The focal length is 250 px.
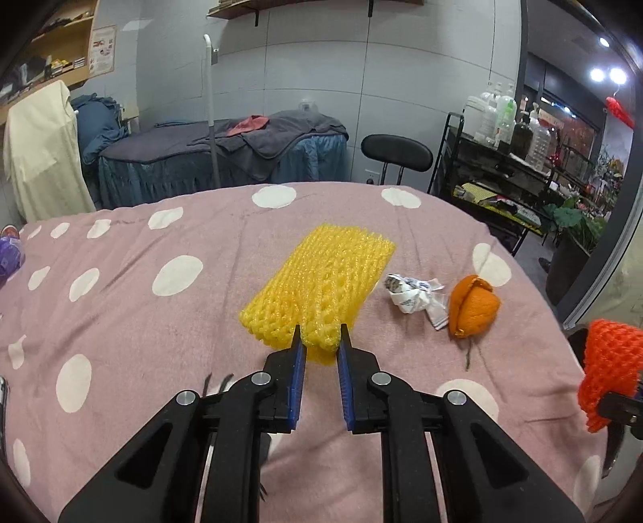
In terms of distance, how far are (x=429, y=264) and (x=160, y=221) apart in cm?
41.9

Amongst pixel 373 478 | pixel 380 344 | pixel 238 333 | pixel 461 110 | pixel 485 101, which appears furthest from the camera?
pixel 461 110

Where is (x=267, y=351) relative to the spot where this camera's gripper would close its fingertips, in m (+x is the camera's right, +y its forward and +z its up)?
(-0.044, 0.054, -0.030)

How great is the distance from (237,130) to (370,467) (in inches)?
34.51

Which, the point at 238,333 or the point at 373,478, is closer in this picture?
the point at 373,478

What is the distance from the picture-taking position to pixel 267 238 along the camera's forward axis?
0.297 metres

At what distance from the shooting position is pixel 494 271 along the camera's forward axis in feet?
0.857

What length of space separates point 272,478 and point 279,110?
1.526 meters

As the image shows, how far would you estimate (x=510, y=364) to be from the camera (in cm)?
18.8

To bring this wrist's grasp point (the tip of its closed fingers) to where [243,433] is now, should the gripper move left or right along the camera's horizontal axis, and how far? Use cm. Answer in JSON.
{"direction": "left", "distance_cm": 2.1}

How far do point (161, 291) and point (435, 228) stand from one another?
359mm

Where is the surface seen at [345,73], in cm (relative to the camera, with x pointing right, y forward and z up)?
(11.0, 94.0, 98.3)

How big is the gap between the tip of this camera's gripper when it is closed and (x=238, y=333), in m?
0.100

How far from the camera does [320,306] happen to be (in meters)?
0.110

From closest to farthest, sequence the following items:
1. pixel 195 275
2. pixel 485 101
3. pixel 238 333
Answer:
1. pixel 238 333
2. pixel 195 275
3. pixel 485 101

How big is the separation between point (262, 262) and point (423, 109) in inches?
44.20

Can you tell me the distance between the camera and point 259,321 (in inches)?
4.87

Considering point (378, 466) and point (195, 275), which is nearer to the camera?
point (378, 466)

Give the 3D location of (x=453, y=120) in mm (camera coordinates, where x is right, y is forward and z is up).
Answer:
(568, 815, 648)

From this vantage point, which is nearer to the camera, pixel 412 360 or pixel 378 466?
pixel 378 466

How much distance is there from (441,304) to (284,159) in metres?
0.632

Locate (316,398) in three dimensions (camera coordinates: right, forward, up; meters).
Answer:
(-0.004, 0.162, -0.093)

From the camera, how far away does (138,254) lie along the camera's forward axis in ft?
0.930

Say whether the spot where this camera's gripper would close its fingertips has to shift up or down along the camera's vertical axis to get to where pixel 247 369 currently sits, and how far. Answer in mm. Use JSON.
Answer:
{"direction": "down", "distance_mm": 42}

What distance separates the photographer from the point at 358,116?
106.7cm

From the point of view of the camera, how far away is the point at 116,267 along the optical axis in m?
0.266

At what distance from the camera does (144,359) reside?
172 mm
